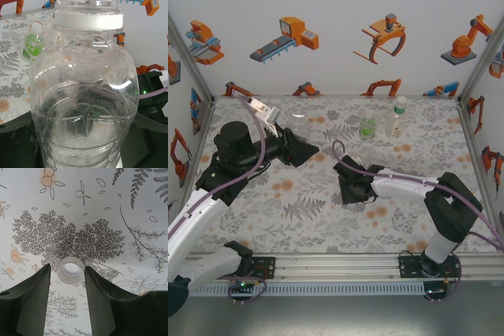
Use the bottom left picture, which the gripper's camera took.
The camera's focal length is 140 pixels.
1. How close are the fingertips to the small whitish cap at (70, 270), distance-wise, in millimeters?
about 8 millimeters
